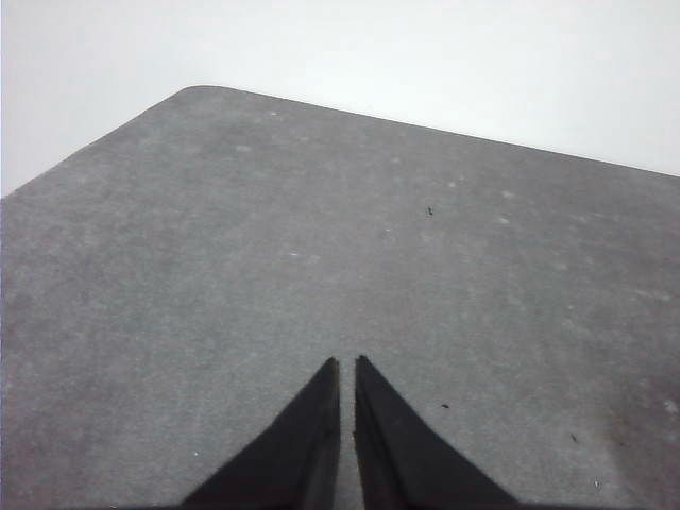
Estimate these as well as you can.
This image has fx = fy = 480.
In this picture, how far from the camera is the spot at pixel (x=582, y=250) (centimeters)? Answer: Approx. 47.2cm.
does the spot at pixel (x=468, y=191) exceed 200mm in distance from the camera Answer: Yes.
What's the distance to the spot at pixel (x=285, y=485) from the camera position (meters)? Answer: Approx. 0.072m.
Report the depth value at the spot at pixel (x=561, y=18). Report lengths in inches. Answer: Approx. 24.4in.
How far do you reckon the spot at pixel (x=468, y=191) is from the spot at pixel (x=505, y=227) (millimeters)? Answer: Approx. 77mm.
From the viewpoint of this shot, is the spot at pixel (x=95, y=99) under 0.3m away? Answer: No.
